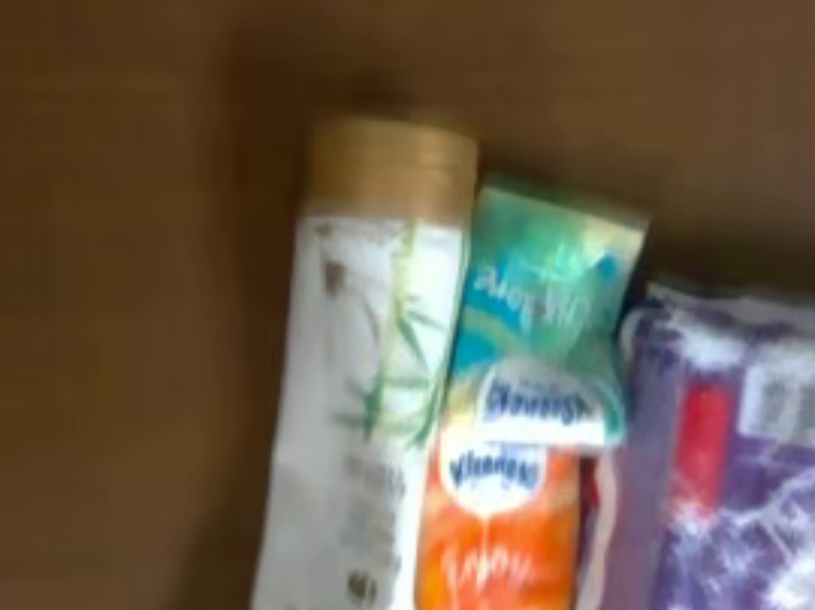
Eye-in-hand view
Quick question, how long is the pale green printed plastic packet near (550, 255)? A rough figure will do. Spell it out.
seven centimetres
If I'm looking through this camera, how far away is the pale green printed plastic packet near (550, 255)? A rough figure will do. Spell it out.
twenty-eight centimetres
